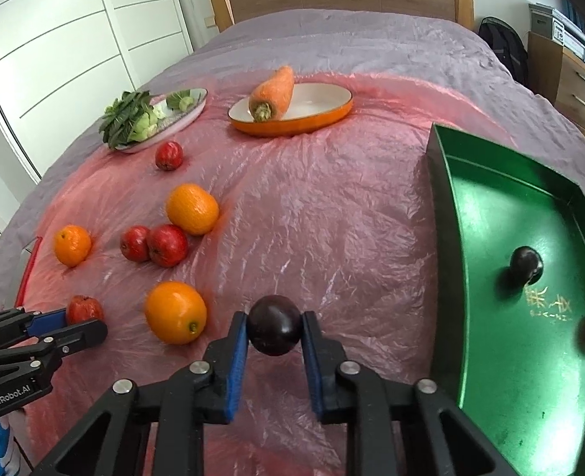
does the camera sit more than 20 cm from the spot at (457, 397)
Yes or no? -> no
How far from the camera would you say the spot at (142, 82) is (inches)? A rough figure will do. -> About 41 in from the camera.
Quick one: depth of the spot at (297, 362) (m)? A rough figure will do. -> 0.12 m from the camera.
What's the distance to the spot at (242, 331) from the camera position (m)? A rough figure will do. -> The depth is 0.10 m.
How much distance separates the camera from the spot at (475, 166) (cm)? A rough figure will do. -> The spot at (475, 166) sits about 21 cm away.
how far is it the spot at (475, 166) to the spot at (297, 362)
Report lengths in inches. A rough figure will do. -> roughly 10 in
